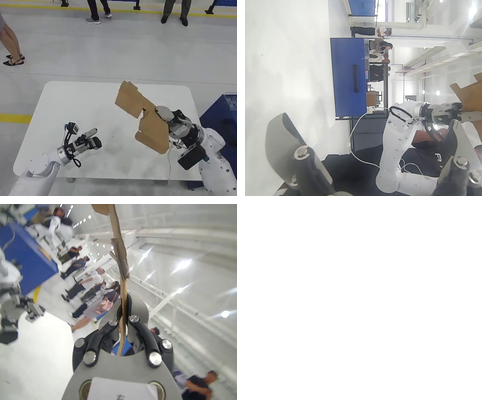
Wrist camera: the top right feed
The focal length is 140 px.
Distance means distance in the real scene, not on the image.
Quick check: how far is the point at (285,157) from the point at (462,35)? Around 6.50 m.
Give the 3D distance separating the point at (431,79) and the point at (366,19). Around 4.33 m.
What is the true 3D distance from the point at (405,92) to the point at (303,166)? Around 7.71 m.
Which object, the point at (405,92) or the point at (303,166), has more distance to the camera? The point at (405,92).
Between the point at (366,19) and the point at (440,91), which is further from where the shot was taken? The point at (440,91).
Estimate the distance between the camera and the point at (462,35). Around 4.89 m.
